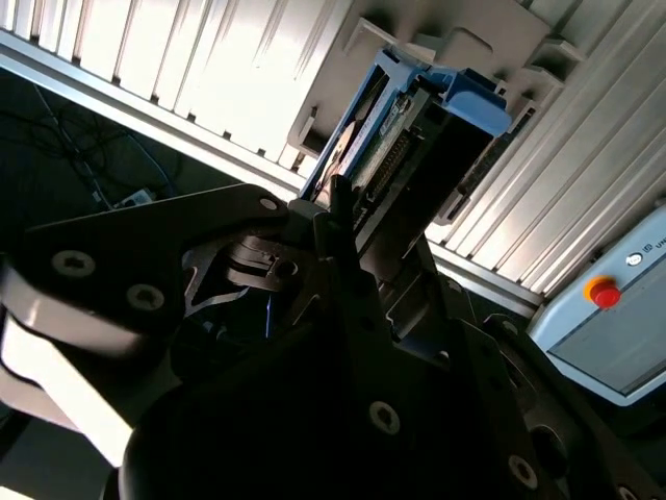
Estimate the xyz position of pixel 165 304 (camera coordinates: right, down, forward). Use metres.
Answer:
(-0.029, 0.010, 0.072)

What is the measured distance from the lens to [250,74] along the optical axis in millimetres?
408

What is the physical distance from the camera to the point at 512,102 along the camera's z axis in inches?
16.07

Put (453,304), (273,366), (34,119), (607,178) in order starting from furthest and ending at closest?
(34,119) → (607,178) → (453,304) → (273,366)

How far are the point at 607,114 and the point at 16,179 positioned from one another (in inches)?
63.30

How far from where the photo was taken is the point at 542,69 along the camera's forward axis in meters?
0.362

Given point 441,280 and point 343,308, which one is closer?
point 343,308

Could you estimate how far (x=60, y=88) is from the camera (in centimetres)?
41.1

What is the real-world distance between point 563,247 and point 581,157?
0.368 feet

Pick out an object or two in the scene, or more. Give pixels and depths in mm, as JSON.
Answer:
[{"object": "grey holder plate", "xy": [468, 46], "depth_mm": 262}, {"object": "disk", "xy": [420, 126], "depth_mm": 122}]

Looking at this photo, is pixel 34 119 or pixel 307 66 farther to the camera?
pixel 34 119

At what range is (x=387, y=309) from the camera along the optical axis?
135mm

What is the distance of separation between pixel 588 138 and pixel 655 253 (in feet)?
0.520

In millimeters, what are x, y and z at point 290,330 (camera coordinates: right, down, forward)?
(-9, 17, 87)

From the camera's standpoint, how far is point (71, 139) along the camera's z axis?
1276mm

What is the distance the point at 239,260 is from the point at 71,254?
0.141ft

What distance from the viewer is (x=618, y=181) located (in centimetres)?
45.9

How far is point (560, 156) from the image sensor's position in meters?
0.445
